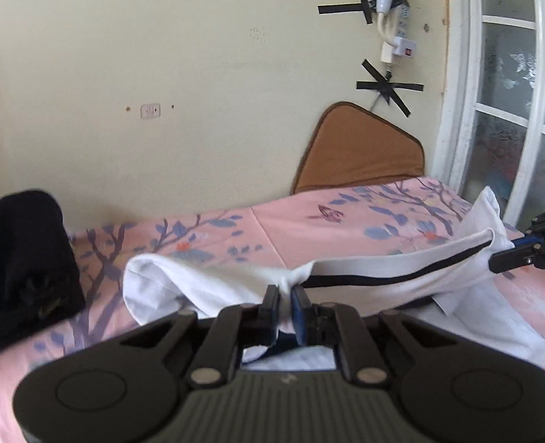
- the pink floral bedsheet near [281, 223] or the surface at [362, 139] in front: pink floral bedsheet near [281, 223]
- the surface at [365, 337] depth (from camera) (m): 0.07
- distance from camera to the surface at [100, 21] (m): 0.29
- camera depth of the surface at [89, 329] (m): 0.27
- the surface at [364, 79] observed depth (m): 0.52
- d(the pink floral bedsheet near [281, 223], the surface at [364, 79]) (m): 0.35
